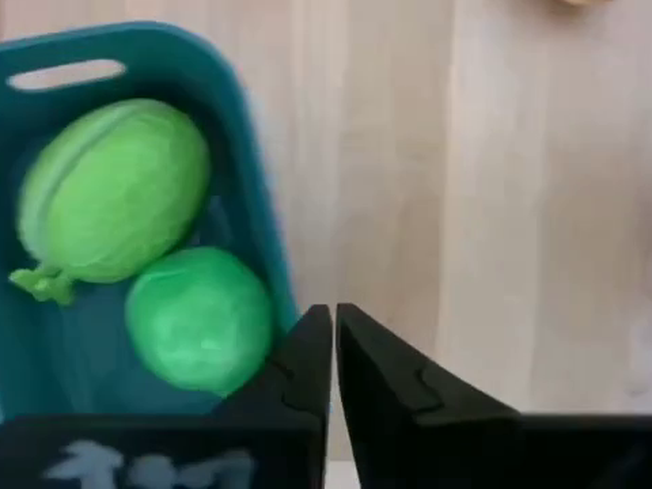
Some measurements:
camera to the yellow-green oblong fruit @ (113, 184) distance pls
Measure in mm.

About 131 millimeters.

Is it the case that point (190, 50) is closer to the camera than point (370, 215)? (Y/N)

Y

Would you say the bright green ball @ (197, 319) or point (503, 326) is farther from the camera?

I'd go with point (503, 326).

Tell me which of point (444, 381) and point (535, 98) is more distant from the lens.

Point (535, 98) sits farther back.

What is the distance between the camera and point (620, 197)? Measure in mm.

I'd say 214 millimeters.

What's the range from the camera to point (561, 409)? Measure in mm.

Roughly 209 millimeters.

